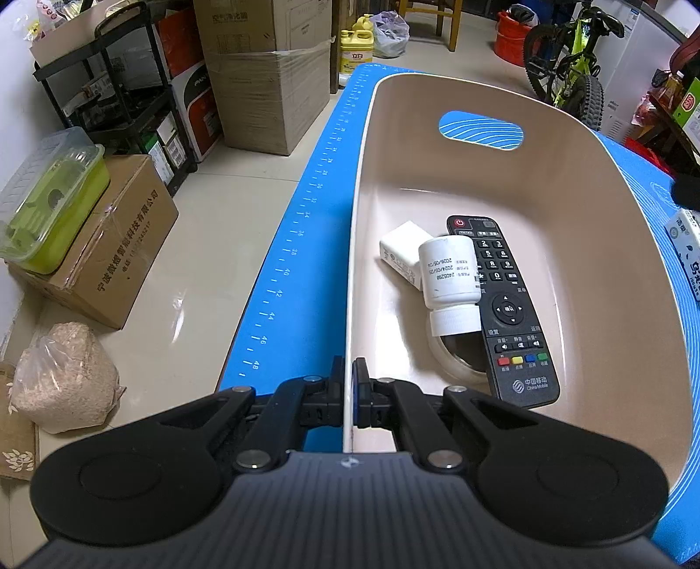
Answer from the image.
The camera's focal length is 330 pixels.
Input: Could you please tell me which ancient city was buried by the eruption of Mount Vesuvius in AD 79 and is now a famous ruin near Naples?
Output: Pompeii
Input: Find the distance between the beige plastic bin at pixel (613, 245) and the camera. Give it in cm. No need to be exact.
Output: 19
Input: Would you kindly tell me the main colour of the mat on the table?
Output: The mat is mainly blue.
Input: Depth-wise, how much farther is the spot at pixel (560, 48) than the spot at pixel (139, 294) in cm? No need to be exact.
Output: 23
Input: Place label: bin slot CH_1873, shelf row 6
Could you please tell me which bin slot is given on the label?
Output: CH_1873
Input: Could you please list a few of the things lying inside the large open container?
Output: Remote control, pill-style bottle, small box
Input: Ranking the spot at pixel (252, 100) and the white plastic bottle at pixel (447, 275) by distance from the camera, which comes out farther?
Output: spot at pixel (252, 100)
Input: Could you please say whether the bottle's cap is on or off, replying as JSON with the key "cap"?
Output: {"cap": "on"}
